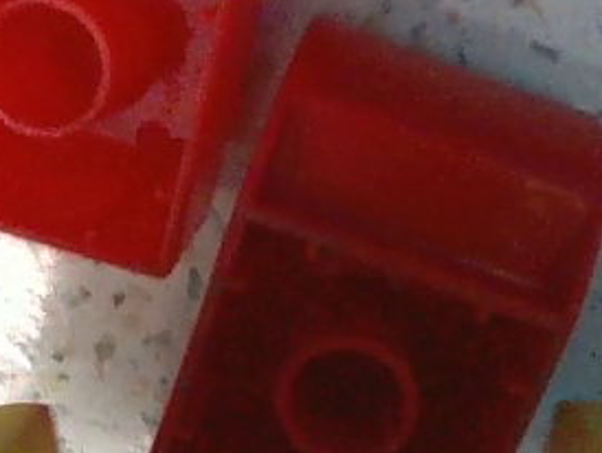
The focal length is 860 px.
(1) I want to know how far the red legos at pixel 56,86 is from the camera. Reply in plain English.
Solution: 3.1 inches from the camera.
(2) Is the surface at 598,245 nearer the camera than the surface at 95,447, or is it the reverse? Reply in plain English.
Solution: The surface at 598,245 sits closer.
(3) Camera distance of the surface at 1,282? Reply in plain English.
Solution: About 4.2 inches from the camera.
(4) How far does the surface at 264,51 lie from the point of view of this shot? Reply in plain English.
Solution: The camera is 3.7 inches from the surface at 264,51.
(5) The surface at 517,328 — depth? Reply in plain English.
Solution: The depth is 3.1 inches.
